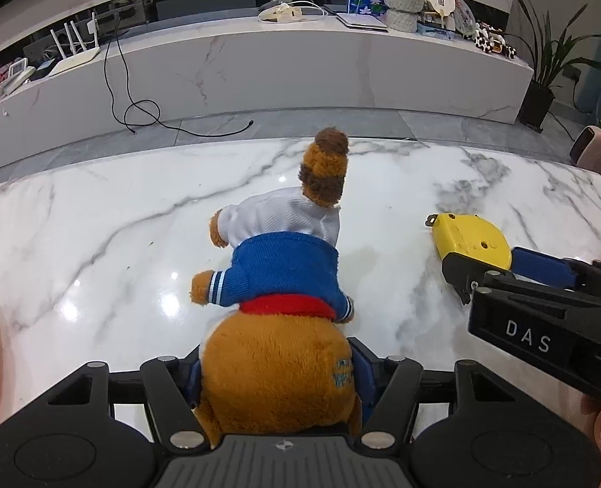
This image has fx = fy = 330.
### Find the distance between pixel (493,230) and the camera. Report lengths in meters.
about 0.197 meters

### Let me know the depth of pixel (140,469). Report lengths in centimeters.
about 4.5 centimeters

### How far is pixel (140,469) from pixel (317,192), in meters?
about 0.106 meters

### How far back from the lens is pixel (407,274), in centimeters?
about 19.6 centimeters

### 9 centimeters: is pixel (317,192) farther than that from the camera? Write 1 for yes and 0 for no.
1

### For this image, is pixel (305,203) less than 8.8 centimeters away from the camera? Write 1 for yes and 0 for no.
0

